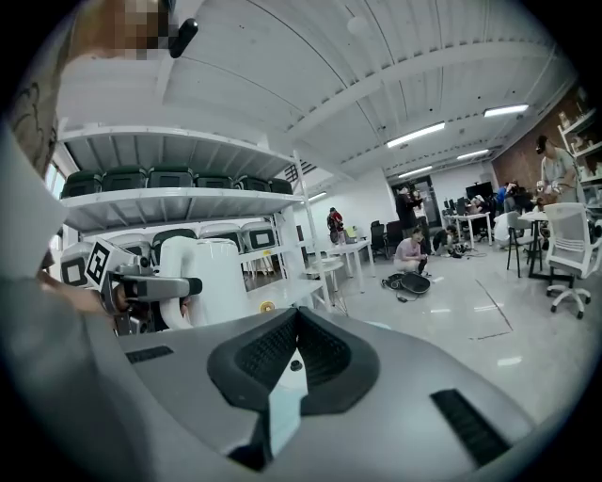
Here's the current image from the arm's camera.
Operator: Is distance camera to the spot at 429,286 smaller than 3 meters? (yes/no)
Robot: yes
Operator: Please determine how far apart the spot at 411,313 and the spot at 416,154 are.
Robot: A straight line from the spot at 411,313 to the spot at 416,154 would be 4.8 meters long.
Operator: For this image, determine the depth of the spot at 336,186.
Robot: The range from the camera to the spot at 336,186 is 5.0 meters.
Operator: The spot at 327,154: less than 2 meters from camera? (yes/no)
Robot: no
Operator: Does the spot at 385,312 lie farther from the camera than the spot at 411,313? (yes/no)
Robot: yes
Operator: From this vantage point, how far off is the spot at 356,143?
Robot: From the viewpoint of this photo, the spot at 356,143 is 2.9 meters away.
